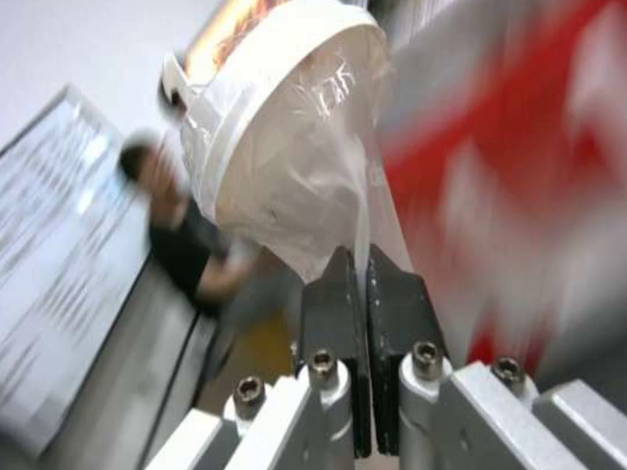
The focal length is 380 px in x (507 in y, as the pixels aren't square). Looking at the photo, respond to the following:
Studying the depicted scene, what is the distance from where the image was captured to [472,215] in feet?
1.030

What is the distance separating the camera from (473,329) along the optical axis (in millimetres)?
394

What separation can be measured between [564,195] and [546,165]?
32 millimetres

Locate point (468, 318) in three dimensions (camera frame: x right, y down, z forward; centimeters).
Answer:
(16.0, 6.4, 38.5)

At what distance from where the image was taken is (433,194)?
308 mm

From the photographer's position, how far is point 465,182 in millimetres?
298

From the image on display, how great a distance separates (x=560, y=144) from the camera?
270mm

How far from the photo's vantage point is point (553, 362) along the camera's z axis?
0.416 m

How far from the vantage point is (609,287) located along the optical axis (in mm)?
349

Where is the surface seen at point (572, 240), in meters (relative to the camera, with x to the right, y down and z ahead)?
(0.224, 0.004, 0.319)

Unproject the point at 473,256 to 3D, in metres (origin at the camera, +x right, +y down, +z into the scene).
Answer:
(0.145, 0.015, 0.338)

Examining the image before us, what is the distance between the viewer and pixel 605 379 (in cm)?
37.6

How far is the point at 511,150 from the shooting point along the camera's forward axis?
0.910ft
